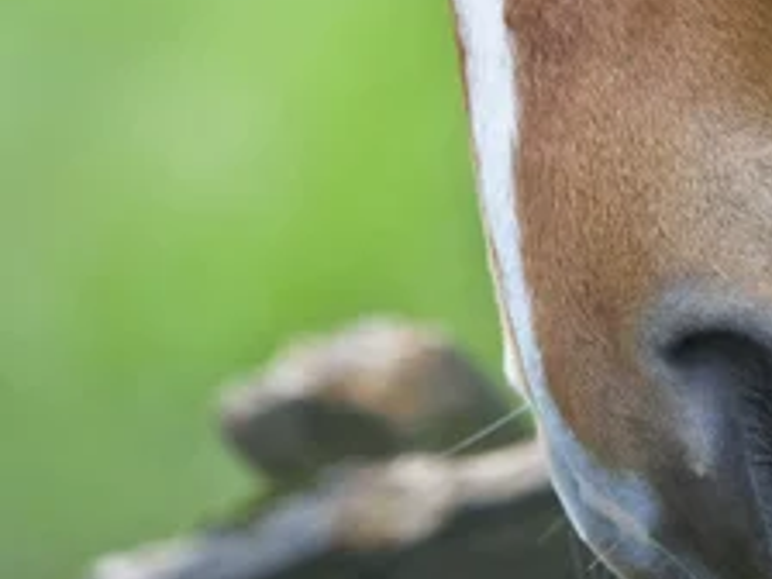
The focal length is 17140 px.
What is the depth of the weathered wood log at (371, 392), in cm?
454.1
